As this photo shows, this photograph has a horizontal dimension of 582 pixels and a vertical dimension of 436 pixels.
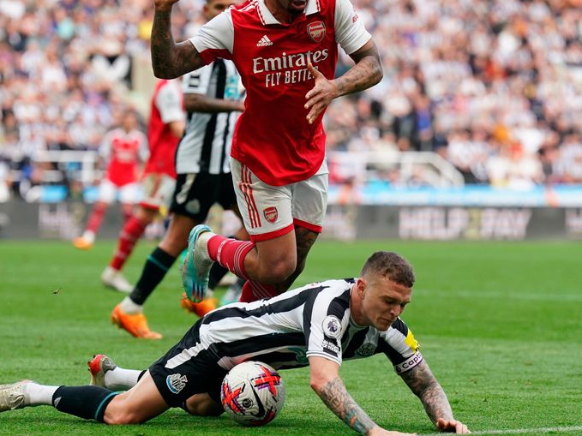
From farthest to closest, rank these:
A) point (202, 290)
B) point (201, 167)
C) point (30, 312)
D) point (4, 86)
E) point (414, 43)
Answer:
point (414, 43), point (4, 86), point (30, 312), point (201, 167), point (202, 290)

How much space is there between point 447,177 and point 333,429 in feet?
153

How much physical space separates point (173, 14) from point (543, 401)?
45710mm

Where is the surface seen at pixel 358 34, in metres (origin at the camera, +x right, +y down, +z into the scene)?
(0.36, -0.98, 13.60)

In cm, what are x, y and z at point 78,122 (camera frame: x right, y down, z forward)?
(-429, -192, 5148)

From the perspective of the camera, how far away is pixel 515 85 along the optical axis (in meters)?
66.5

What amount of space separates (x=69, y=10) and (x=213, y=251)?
41627 millimetres

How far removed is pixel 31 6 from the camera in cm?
5580

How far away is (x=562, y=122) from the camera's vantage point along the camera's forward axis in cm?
6543

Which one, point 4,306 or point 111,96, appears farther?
point 111,96

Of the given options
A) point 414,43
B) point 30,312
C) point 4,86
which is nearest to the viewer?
point 30,312

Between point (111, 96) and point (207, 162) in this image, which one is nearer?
point (207, 162)

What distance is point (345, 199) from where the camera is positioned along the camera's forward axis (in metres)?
54.5

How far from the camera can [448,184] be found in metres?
58.3

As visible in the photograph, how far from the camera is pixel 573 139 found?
64.6 meters

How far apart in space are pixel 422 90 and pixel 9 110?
15.7 metres

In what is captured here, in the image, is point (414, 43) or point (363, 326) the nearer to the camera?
point (363, 326)

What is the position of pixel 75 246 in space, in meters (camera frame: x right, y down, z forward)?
(-3.82, 0.50, 45.19)

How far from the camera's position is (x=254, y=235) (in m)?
14.6

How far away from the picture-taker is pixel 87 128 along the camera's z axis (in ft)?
170

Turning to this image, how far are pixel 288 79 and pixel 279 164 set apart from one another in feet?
2.82

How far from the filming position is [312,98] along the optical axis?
1214cm

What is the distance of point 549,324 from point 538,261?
18.4 metres
